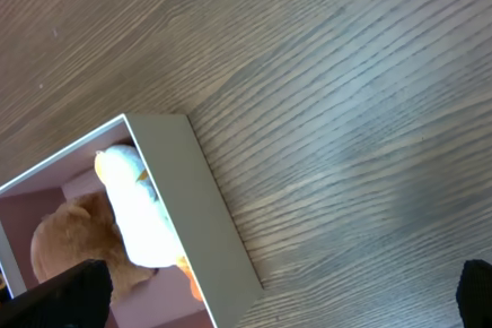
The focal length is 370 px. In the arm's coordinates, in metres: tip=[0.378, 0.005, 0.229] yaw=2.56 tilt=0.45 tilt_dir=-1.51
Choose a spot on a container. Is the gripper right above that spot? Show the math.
Container: at (207, 248)
Going straight down, the gripper lands at: (354, 167)
Error right in the picture ≈ -0.114 m
Error up in the picture ≈ -0.064 m
Picture right, in the arm's axes = (cos(yaw), sin(yaw)) = (cos(2.56), sin(2.56)) = (-0.836, 0.549)
Picture up, in the arm's axes = (-sin(yaw), cos(yaw)) = (-0.549, -0.836)
Move = error right × picture right + error up × picture up = -0.114 × (-0.836, 0.549) + (-0.064) × (-0.549, -0.836) = (0.130, -0.009) m
Target = tip + move = (0.378, 0.005) + (0.130, -0.009) = (0.508, -0.004) m
Distance to move = √(0.130² + (-0.009)²) = 0.130 m
Lined up (within 0.02 m)? 0.130 ≥ 0.02, so no
